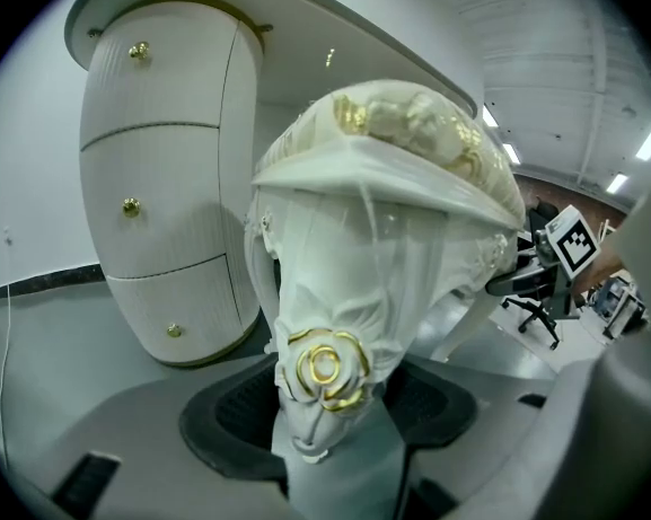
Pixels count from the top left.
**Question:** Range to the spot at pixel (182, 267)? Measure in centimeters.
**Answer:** 27.3 cm

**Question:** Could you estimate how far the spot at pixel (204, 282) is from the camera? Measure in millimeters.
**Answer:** 313 mm

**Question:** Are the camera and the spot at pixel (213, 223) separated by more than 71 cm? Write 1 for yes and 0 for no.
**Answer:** 0

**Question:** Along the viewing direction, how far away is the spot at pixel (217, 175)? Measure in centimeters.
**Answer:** 27.9 cm

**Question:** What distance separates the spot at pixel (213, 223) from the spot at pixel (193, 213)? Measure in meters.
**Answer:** 0.045 m

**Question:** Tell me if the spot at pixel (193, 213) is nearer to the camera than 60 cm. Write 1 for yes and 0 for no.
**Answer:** 1

